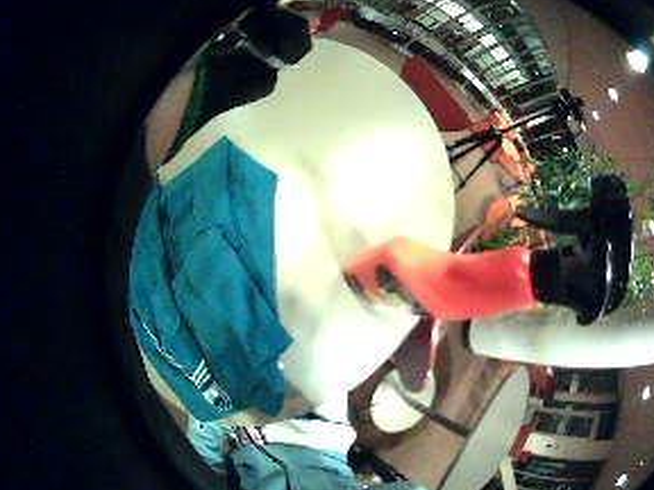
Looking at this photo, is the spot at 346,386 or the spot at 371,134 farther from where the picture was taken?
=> the spot at 371,134
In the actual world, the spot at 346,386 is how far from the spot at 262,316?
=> approximately 15.6 cm
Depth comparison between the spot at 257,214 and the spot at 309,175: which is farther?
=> the spot at 309,175
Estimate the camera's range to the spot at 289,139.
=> approximately 28.6 cm
